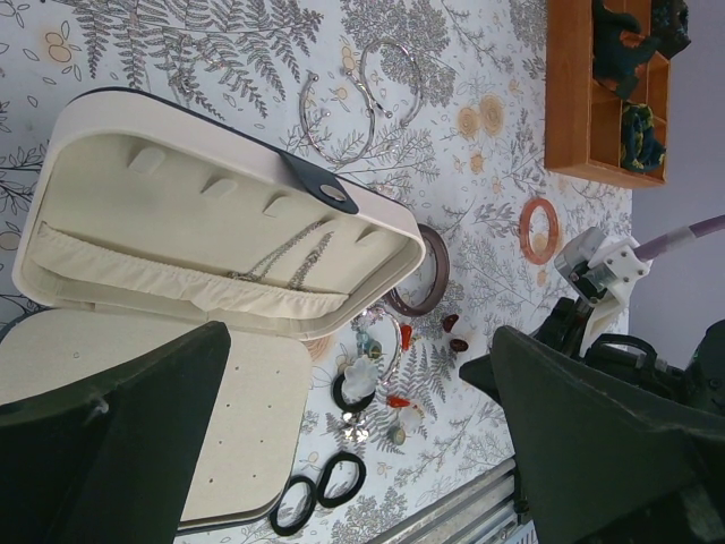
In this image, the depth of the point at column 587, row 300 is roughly 285 millimeters.
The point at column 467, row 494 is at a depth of 445 millimeters.
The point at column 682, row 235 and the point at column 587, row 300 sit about 69 millimeters from each other.
